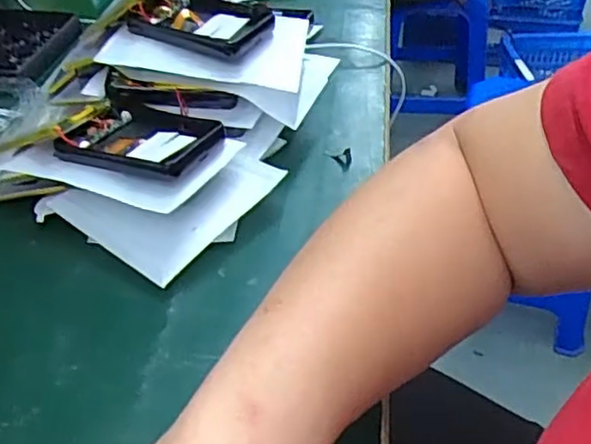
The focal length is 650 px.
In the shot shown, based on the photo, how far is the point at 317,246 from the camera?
0.970 ft

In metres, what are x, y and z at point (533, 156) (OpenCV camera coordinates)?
(0.102, -0.028, 0.277)

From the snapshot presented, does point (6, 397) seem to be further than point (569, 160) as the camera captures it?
Yes

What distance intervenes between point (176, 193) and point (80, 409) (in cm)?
14.2

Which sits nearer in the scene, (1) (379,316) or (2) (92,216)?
(1) (379,316)

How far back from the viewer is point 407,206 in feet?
0.977

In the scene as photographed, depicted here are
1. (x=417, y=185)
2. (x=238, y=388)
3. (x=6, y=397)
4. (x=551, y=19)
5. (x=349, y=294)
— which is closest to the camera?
(x=238, y=388)

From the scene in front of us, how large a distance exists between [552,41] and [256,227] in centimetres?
145.5

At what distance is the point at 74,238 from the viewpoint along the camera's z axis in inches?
18.53

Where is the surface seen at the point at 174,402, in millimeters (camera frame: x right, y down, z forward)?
(-67, 100, 372)

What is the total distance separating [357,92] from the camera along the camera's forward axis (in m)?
0.638

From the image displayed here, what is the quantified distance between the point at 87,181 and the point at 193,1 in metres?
0.216

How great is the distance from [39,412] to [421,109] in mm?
1573

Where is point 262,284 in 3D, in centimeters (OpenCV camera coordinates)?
(-2.2, 4.2, 44.6)

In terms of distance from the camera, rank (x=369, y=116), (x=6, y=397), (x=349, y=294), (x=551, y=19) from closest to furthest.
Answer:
(x=349, y=294)
(x=6, y=397)
(x=369, y=116)
(x=551, y=19)

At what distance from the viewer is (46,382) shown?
38.6 centimetres

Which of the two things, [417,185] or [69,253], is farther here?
[69,253]

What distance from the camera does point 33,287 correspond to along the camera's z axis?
44.3cm

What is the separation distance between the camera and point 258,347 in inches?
10.19

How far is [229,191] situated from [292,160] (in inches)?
3.21

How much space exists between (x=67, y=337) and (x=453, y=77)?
1972 millimetres

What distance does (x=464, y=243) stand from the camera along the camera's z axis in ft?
0.967

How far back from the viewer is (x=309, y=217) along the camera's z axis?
1.622ft
